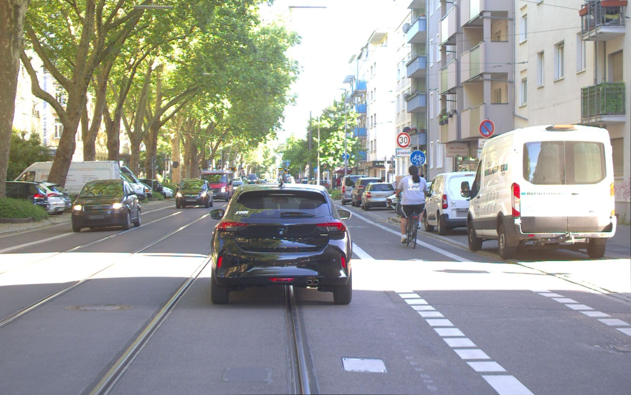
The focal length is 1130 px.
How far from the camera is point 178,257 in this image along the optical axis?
21.3m

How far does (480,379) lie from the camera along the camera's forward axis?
888 centimetres

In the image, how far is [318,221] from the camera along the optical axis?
1287 centimetres

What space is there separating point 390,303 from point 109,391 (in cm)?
643

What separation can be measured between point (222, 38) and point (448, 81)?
15.1m

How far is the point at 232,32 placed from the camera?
7235cm

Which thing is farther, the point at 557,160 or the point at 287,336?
the point at 557,160

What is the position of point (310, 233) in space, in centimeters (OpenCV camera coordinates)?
(-4, 45, 1281)

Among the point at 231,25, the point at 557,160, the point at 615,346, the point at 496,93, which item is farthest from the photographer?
the point at 231,25

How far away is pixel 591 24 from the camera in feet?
129

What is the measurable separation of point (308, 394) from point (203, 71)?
218 ft

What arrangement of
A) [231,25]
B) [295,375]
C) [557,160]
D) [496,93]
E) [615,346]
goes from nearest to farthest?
[295,375] < [615,346] < [557,160] < [496,93] < [231,25]

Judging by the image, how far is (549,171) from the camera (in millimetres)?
20984

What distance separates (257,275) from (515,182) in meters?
10.1

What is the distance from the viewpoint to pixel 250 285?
1269 centimetres

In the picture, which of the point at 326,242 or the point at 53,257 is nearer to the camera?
the point at 326,242

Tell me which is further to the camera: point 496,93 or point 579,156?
point 496,93

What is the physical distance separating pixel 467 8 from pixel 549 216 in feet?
128

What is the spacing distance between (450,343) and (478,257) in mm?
12429

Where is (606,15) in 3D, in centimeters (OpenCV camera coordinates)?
(922, -554, 3542)

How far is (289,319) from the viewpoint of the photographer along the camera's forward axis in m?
12.3

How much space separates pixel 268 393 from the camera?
814 cm

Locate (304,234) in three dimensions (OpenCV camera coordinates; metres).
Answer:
(-0.11, 0.46, 12.70)
